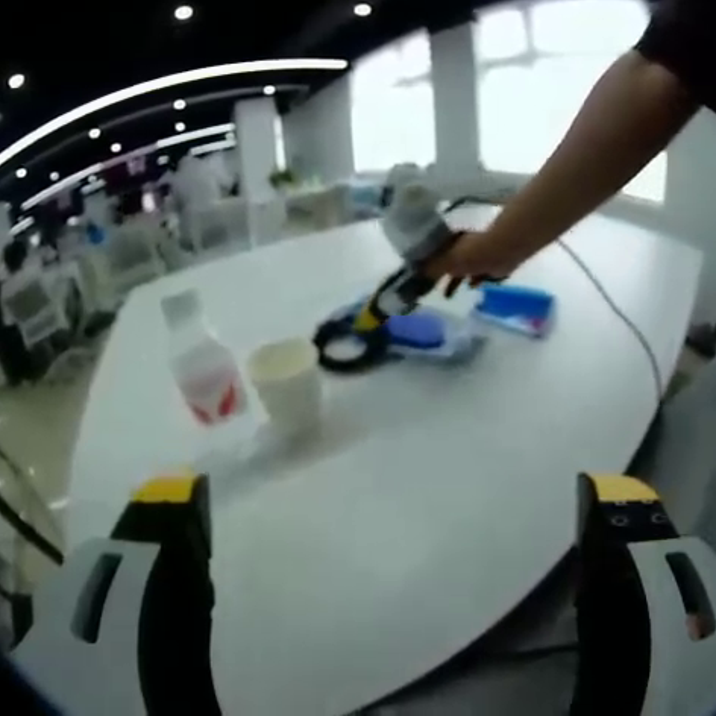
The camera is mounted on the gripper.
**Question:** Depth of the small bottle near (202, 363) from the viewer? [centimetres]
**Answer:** 22.6 cm

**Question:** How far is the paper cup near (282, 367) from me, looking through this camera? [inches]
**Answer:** 11.7 in

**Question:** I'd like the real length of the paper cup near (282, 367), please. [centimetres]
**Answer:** 9.9 cm

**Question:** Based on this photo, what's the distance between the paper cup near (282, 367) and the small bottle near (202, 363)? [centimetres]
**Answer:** 8.5 cm

